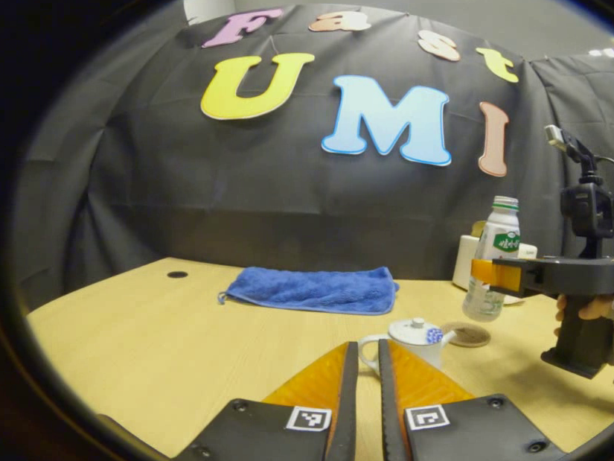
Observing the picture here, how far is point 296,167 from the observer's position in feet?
2.16

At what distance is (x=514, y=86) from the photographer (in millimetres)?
502

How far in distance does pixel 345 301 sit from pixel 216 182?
0.52 m

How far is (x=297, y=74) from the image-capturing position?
61.1 centimetres

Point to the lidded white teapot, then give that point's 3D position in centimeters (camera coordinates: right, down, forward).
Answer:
[412, 342], at (10.2, 13.1, 20.5)

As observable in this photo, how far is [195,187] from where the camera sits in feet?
2.23

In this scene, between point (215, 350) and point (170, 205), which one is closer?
point (215, 350)

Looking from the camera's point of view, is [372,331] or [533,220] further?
[533,220]

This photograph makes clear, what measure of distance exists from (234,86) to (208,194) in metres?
0.39

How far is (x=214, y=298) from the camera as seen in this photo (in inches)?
18.21

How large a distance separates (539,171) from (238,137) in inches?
38.94

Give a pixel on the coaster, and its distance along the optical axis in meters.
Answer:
(467,334), 0.311 meters

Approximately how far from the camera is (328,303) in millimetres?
459

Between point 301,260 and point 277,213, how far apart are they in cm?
16.4

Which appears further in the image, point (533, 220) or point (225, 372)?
point (533, 220)

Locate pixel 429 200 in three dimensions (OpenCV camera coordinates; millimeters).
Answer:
(351, -103, 631)

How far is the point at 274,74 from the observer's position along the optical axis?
604mm

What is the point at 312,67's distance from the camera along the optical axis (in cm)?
63.0

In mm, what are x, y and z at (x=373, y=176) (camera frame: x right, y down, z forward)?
(181, -172, 641)
